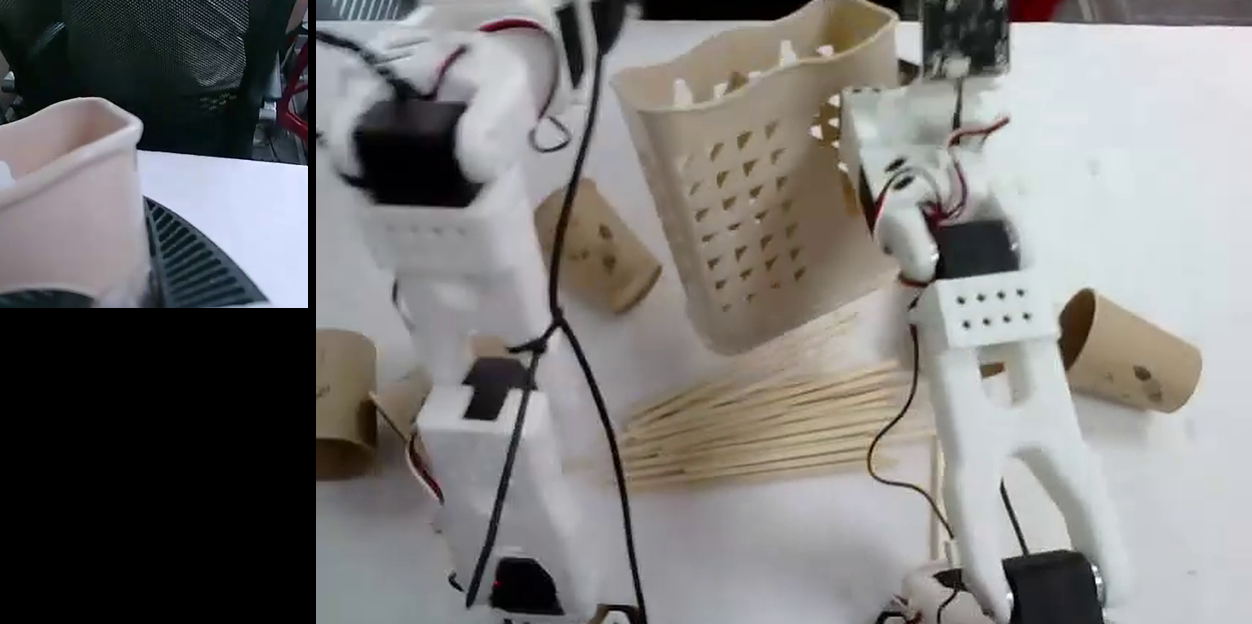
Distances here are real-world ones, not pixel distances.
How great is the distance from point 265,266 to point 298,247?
3.6cm

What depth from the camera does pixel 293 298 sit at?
0.306 m

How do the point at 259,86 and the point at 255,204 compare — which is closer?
the point at 255,204

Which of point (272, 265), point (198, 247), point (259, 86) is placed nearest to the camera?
point (198, 247)

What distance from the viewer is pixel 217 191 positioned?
38.2cm

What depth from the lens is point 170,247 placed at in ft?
0.341

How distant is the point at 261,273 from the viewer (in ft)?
1.051

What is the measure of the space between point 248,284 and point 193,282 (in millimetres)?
13

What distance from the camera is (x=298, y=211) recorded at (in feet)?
1.200

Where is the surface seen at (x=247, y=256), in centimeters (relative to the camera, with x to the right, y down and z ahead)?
(8.0, 8.7, 33.2)

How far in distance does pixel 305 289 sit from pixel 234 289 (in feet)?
0.840

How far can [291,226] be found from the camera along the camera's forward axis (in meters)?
0.353

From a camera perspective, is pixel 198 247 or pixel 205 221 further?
pixel 205 221

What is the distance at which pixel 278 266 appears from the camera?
325 millimetres

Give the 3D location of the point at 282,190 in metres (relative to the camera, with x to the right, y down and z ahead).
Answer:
(0.127, 0.036, 0.383)

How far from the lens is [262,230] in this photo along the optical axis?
0.350 meters

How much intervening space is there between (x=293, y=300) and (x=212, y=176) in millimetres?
137

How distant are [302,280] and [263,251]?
1.45 inches

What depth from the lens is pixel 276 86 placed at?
0.550m

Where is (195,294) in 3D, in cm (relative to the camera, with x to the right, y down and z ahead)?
(0.9, 3.2, 8.9)

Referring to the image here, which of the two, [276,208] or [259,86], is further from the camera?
[259,86]

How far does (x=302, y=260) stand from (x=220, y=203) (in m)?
0.086

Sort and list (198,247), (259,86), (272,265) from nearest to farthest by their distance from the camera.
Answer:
(198,247) < (272,265) < (259,86)
